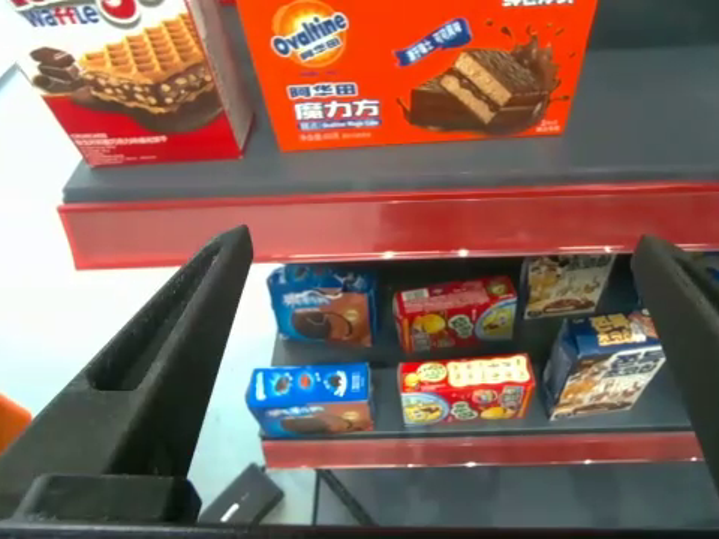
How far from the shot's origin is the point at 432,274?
0.578 metres

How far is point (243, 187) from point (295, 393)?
28.9 centimetres

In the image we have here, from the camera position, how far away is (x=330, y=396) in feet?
1.626

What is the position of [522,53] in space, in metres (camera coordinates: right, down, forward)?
(0.077, -0.103, 0.227)

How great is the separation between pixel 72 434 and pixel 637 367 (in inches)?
18.95

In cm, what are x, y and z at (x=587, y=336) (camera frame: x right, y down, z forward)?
(21.0, 6.1, 43.3)

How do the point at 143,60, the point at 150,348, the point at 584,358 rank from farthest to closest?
the point at 584,358 → the point at 143,60 → the point at 150,348

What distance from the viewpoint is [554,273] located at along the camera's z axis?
1.743 feet

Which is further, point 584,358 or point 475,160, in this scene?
point 584,358

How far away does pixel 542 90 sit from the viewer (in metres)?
0.242

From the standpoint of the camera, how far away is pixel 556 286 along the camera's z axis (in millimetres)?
547

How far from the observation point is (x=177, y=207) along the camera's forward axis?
275mm

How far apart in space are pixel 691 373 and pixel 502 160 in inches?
7.05

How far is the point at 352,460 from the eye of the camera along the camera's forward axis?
55.0 cm

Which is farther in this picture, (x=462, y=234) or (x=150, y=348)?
(x=462, y=234)

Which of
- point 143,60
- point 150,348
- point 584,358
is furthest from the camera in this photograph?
point 584,358

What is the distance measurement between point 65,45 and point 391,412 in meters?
0.433

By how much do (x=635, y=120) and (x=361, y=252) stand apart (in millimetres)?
172

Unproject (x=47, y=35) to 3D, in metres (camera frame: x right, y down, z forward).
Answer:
(-0.140, -0.106, 0.234)

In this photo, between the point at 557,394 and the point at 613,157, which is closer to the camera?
the point at 613,157

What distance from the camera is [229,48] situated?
10.36 inches

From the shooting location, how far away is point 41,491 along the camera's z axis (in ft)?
0.220

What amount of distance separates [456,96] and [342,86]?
0.058 metres
